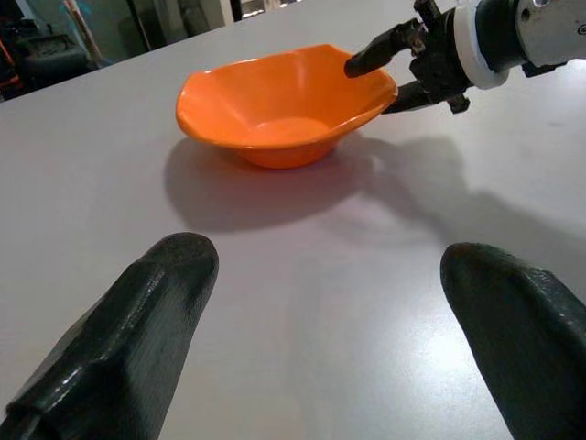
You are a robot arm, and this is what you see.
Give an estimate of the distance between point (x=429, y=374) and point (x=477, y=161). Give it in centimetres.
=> 18.8 centimetres.
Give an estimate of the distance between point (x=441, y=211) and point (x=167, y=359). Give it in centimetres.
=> 22.6 centimetres.
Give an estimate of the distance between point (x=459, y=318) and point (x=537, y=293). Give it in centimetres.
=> 2.9 centimetres.
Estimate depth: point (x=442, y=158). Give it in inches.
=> 12.0 inches.
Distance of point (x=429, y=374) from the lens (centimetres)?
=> 17.5 centimetres.
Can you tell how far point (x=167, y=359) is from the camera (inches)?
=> 2.9 inches.
